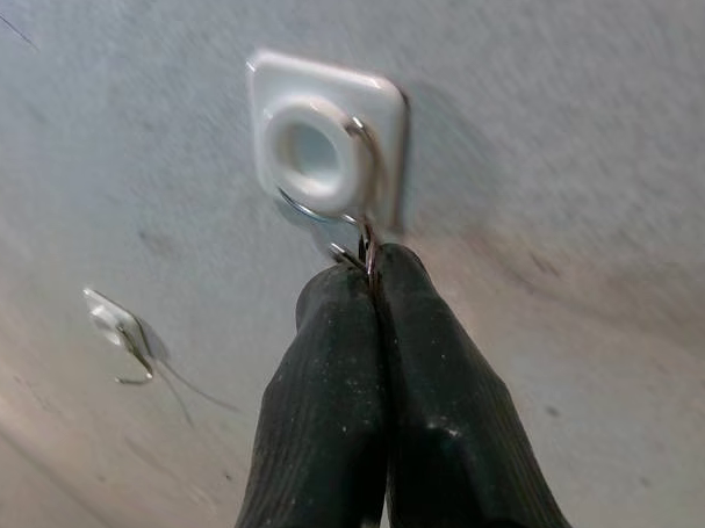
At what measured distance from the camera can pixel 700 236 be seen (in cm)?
9.3

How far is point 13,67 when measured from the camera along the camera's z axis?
179 mm

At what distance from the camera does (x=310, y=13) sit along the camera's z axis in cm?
10.6

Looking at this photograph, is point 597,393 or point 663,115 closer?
point 663,115

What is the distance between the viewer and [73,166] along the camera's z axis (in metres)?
0.202

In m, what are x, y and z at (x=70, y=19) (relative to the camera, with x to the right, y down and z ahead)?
(-0.089, -0.078, 0.145)

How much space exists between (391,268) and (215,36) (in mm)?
78

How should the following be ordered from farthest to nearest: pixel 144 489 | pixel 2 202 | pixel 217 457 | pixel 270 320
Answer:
pixel 144 489 > pixel 217 457 > pixel 2 202 > pixel 270 320

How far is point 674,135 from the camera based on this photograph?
86mm

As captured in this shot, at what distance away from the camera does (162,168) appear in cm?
17.0

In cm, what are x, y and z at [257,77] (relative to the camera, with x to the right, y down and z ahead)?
(-2.5, -4.8, 11.9)

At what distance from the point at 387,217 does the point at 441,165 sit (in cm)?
2.2

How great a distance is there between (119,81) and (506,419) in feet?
0.506

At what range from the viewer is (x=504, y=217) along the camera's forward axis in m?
0.113

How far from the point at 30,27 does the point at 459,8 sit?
0.151 metres

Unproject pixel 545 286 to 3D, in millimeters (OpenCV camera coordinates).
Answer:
(49, 6, 119)

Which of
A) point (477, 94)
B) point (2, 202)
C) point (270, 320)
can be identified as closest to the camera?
point (477, 94)

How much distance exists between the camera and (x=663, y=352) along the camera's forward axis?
114mm

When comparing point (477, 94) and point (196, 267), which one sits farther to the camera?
point (196, 267)

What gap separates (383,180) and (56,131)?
0.154 meters

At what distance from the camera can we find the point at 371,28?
10.2cm

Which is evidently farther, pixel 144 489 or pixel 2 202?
pixel 144 489

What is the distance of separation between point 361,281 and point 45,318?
1.196ft
